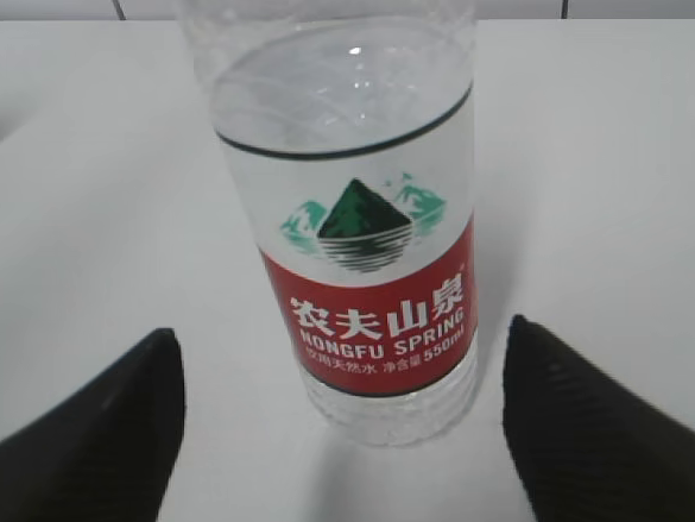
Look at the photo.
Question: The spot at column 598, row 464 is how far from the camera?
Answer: 3.2 inches

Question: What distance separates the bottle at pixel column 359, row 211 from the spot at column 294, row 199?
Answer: 0.7 inches

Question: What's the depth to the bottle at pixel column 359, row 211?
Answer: 5.9 inches

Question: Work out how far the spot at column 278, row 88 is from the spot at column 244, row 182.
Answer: 1.2 inches

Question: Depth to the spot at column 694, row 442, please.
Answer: 3.0 inches

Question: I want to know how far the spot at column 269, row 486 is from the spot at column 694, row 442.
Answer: 6.6 inches

